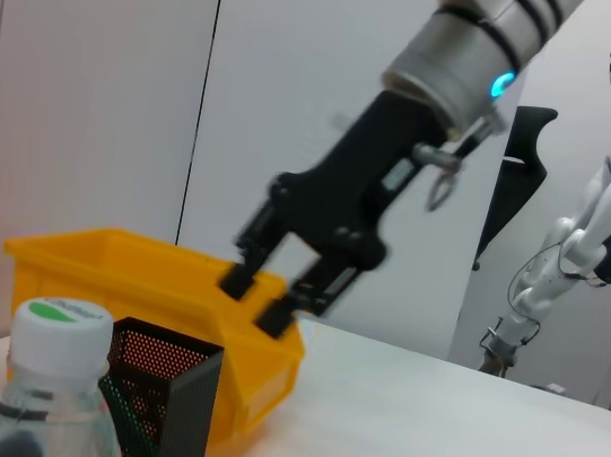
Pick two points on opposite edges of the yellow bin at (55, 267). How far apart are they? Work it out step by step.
Physical size ≈ 23.5 cm
Edge pixels: (60, 235), (290, 391)
Size in the image = √((290 - 60)² + (391 - 235)²) = 278 px
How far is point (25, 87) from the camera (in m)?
0.601
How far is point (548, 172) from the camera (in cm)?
239.8
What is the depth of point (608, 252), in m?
1.840
